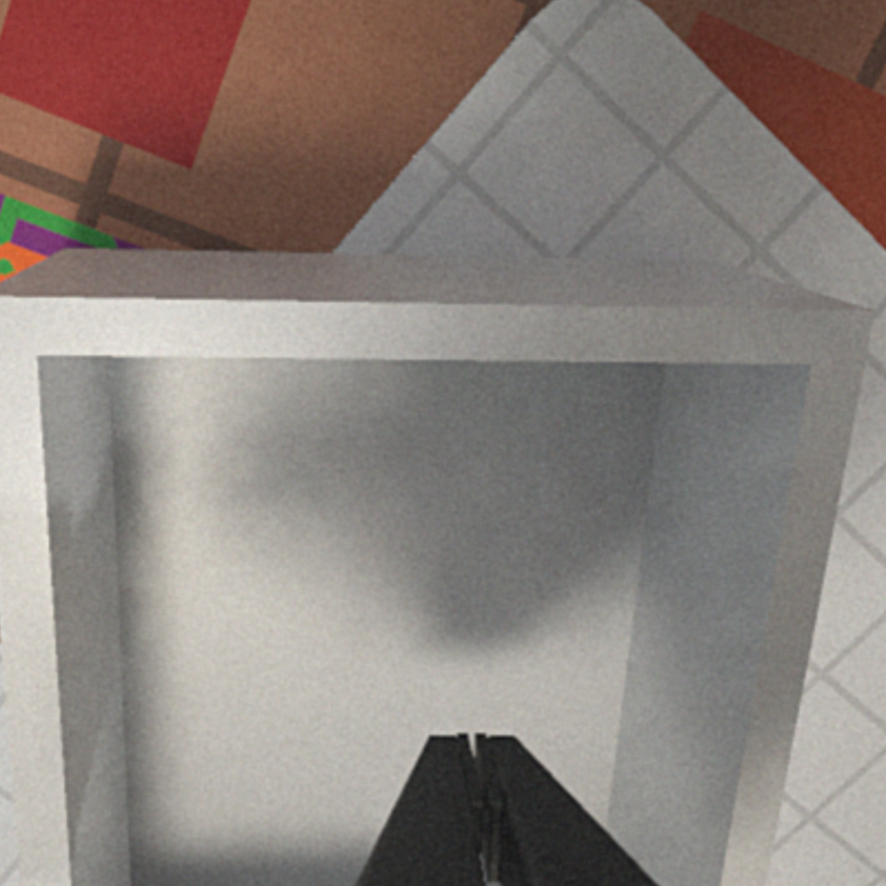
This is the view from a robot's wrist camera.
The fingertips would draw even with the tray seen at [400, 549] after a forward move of 2.3 centimeters.
